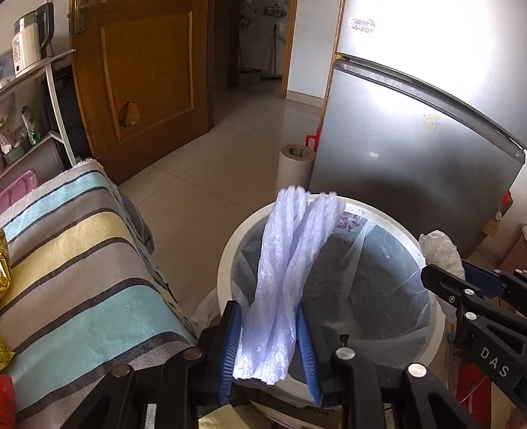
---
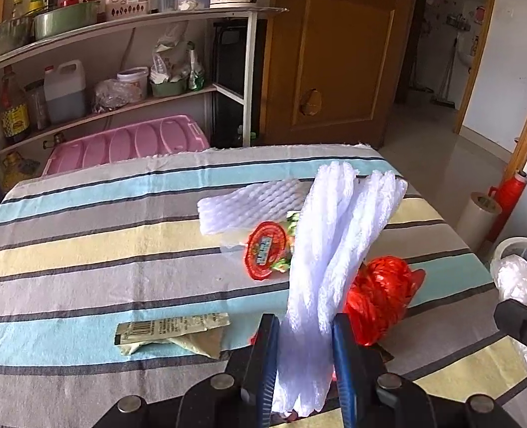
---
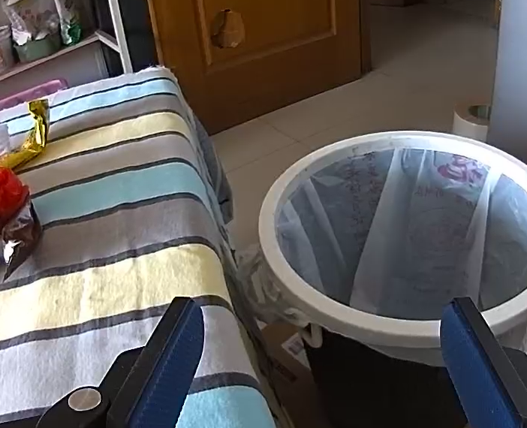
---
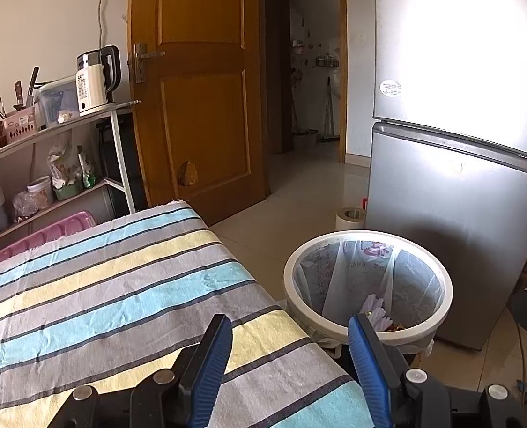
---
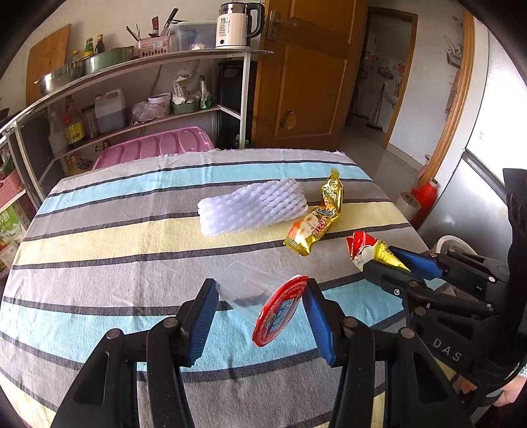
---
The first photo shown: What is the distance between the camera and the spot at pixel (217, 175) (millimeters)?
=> about 1144 mm
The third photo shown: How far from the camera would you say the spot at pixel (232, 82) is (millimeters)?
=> about 1421 mm
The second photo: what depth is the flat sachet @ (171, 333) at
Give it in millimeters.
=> about 183 mm
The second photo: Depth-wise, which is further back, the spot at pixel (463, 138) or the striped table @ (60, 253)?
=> the spot at pixel (463, 138)
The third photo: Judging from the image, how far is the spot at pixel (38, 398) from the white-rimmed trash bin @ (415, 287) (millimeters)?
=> about 387 mm
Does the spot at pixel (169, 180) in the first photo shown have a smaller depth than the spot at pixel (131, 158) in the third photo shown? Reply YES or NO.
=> NO
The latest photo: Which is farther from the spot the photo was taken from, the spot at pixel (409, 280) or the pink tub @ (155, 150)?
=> the pink tub @ (155, 150)
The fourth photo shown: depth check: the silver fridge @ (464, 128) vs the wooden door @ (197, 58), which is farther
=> the wooden door
